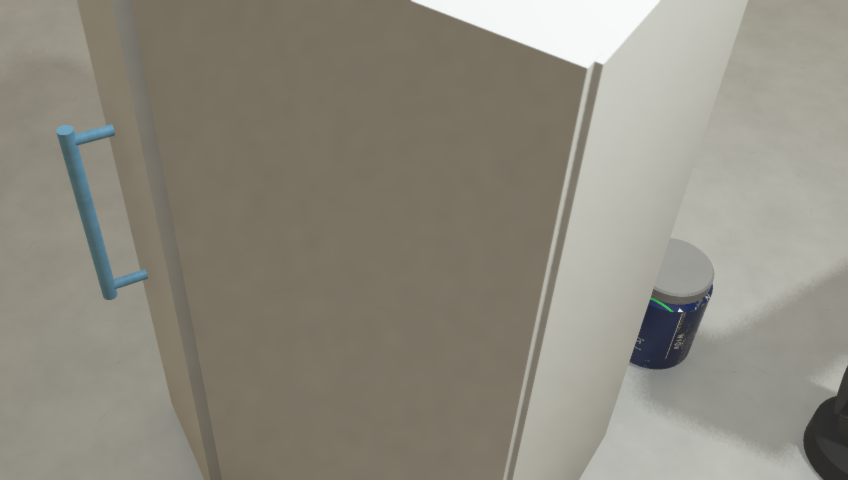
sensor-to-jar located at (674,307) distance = 0.905 m.
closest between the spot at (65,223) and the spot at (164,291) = The spot at (164,291).
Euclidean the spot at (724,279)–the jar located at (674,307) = 0.193 m.
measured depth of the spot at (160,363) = 0.951 m.
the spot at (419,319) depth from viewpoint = 0.511 m.
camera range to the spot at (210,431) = 0.762 m.
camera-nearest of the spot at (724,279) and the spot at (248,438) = The spot at (248,438).
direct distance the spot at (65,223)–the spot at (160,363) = 0.238 m.
